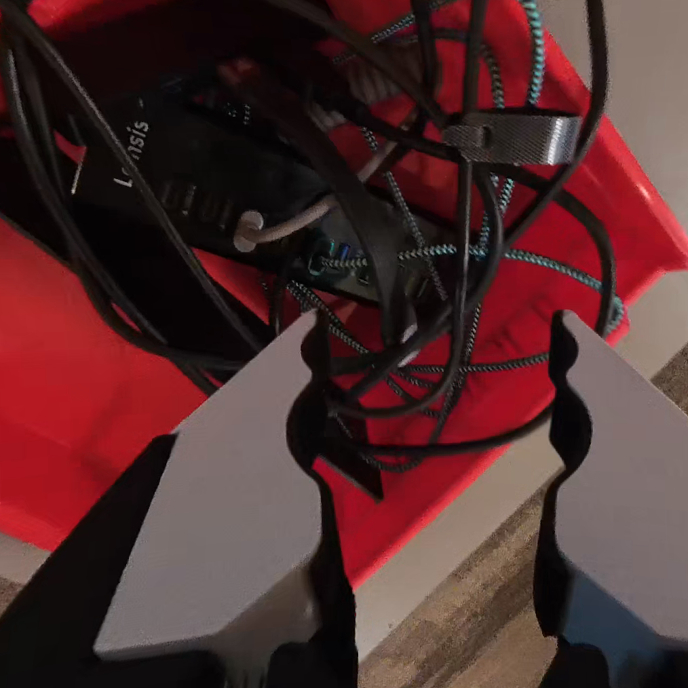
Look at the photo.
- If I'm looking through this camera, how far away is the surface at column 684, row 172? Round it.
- 26 cm, roughly.
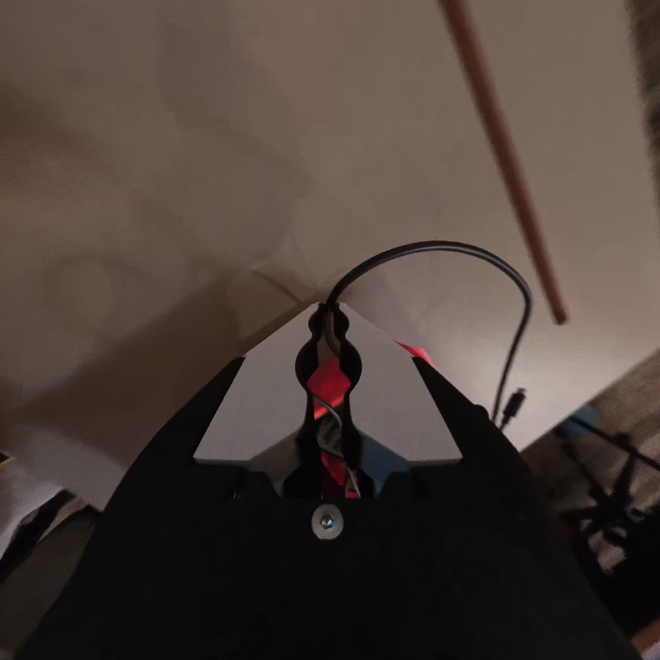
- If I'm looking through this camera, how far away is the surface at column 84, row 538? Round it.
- 34 cm, roughly.
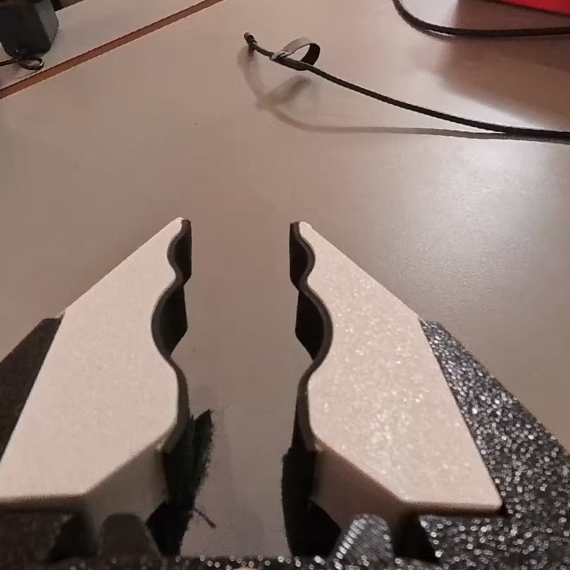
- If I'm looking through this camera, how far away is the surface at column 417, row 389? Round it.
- 8 cm, roughly.
